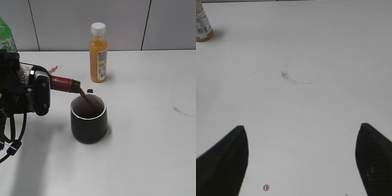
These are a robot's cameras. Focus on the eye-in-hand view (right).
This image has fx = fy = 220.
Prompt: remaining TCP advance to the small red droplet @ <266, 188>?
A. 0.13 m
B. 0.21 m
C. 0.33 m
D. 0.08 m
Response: A

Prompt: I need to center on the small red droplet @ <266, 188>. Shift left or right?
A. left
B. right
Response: A

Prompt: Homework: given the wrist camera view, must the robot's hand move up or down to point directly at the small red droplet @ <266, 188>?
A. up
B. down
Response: B

